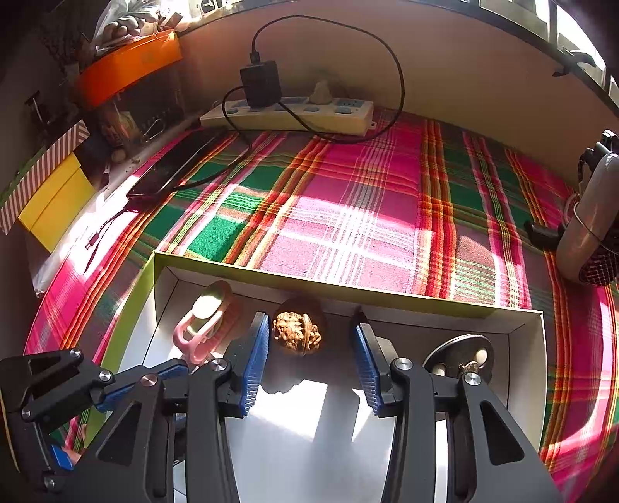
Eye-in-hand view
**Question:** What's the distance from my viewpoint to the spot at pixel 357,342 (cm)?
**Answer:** 10.1 centimeters

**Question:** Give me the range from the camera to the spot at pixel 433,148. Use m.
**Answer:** 0.236 meters

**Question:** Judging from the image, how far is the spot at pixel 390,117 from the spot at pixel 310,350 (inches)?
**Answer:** 13.0 inches

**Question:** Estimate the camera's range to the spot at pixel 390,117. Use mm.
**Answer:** 288 millimeters

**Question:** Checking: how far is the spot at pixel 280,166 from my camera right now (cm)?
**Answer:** 22.6 centimeters

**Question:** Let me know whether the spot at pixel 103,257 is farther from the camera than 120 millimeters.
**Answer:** yep

